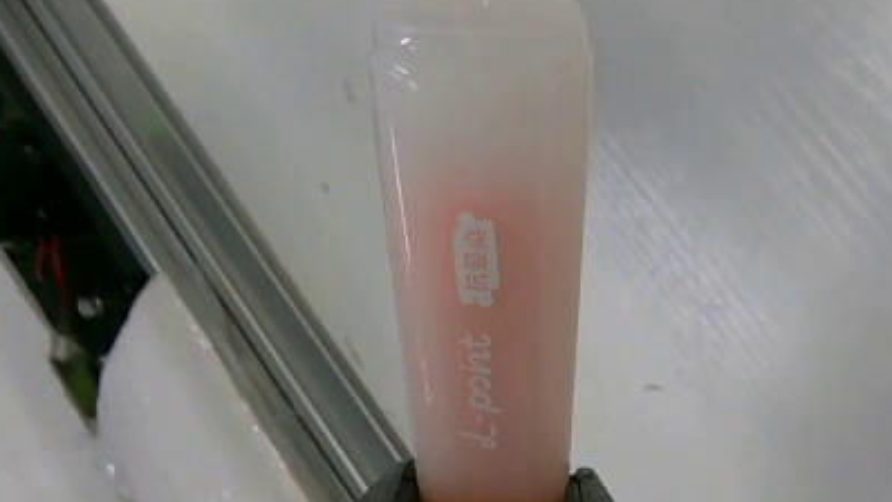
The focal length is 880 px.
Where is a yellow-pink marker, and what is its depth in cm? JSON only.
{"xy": [480, 70], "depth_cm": 8.8}
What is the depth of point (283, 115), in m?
0.360
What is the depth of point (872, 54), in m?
0.224
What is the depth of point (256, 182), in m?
0.380
